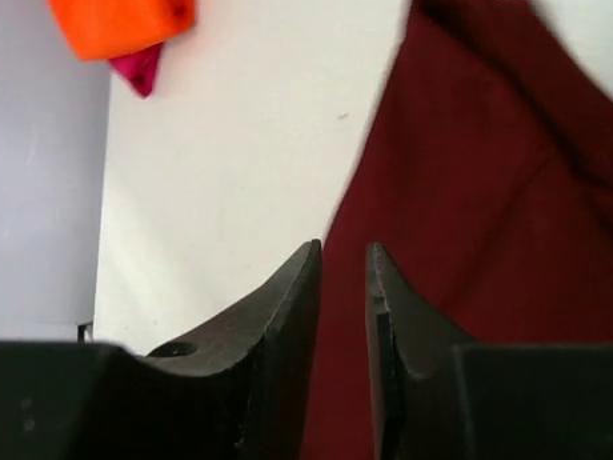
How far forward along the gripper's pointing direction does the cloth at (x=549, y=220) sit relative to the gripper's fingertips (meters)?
It's 0.039 m.
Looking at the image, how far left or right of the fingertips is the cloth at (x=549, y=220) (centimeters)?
7.7 cm to the right, approximately.
